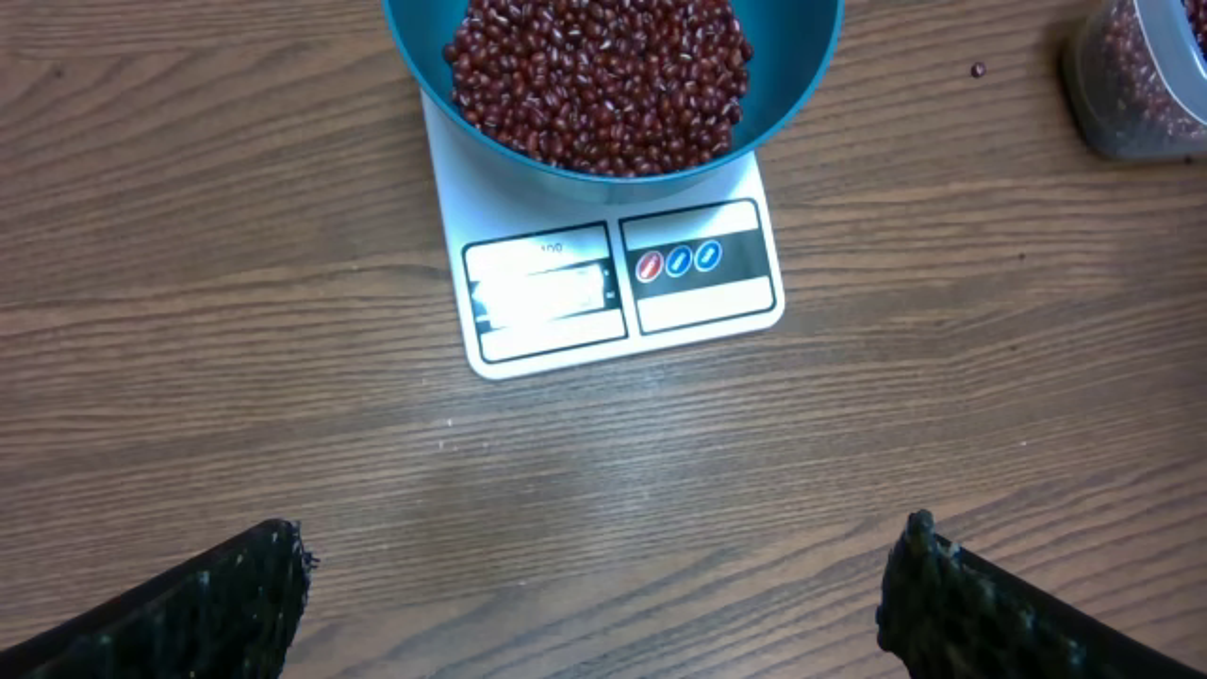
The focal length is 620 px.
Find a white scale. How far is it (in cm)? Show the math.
Location: (593, 283)
Opposite edges: (447, 240), (762, 185)
Size in pixels = √((762 − 447)² + (240 − 185)²) = 320 px
Physical size ≈ 15.2 cm
Depth = focal length × physical size / size in pixels = 620 × 15.2 / 320 = 29.4 cm
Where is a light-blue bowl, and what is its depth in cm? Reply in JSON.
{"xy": [789, 27], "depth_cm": 25.1}
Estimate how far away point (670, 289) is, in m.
0.290
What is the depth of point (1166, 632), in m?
0.301
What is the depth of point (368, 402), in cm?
28.5
